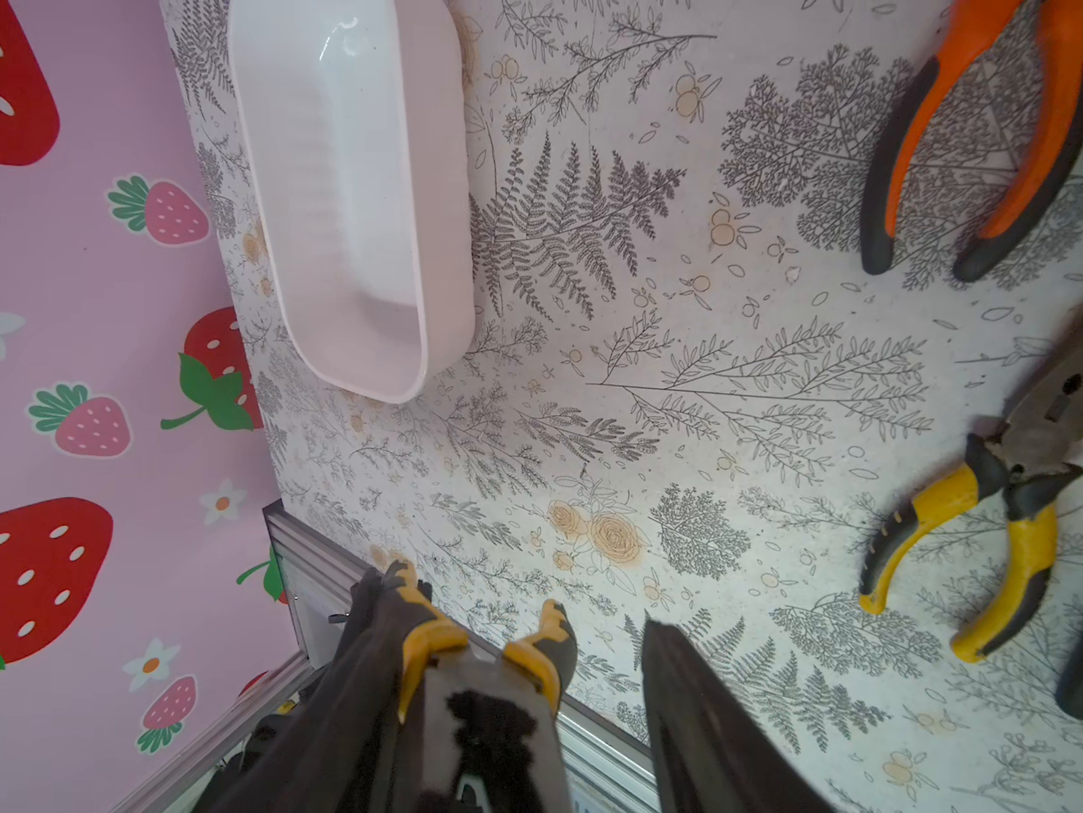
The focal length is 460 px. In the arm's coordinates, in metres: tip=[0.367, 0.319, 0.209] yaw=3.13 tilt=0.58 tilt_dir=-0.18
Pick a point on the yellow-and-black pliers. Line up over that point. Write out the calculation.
Yellow-and-black pliers: pixel (1016, 464)
Where the gripper would land: (715, 378)
Gap right in the picture: about 0.119 m
Gap up in the picture: about -0.008 m
Picture right, in the arm's axes = (cos(yaw), sin(yaw)) = (cos(3.13), sin(3.13)) = (-1.000, 0.012)
Picture up, in the arm's axes = (-sin(yaw), cos(yaw)) = (-0.012, -1.000)
Move = gap right * picture right + gap up * picture up = 0.119 * (-1.000, 0.012) + (-0.008) * (-0.012, -1.000) = (-0.119, 0.009) m
Goal = tip + move = (0.367, 0.319) + (-0.119, 0.009) = (0.248, 0.328) m
Distance to move = sqrt((-0.119)^2 + 0.009^2) = 0.119 m
Lined up before the move (within 0.02 m)? 0.119 >= 0.02, so no
